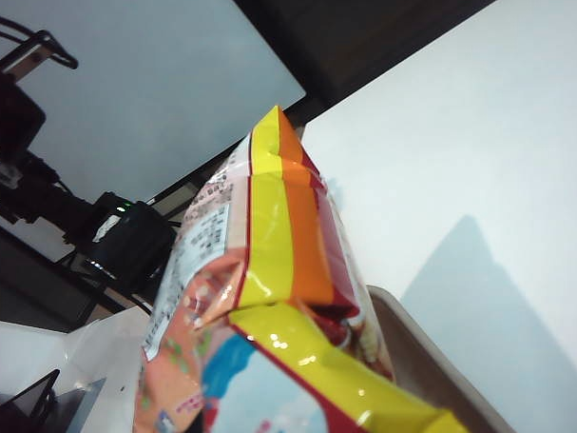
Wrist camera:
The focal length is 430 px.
For the spot at pixel (x=45, y=150) and the spot at pixel (x=357, y=113), whose distance to the camera is larger?
The spot at pixel (x=45, y=150)

Between the spot at pixel (x=329, y=285) and the spot at pixel (x=292, y=403), which is further from where the shot was taken?
The spot at pixel (x=329, y=285)

Quick one: depth of the spot at pixel (x=274, y=357), in cm?
8.0 cm

The spot at pixel (x=266, y=344) and the spot at pixel (x=506, y=189): which one is nearer to the camera?
The spot at pixel (x=266, y=344)

How far from the spot at pixel (x=292, y=403) is the spot at pixel (x=266, y=344), in cm?
1.3 cm

Judging from the image, how far is the spot at pixel (x=45, y=150) from the spot at pixel (x=329, y=285), in cm?
118.7 cm

The spot at pixel (x=357, y=113) to the spot at pixel (x=274, y=357), how far, in cm?
47.2 cm

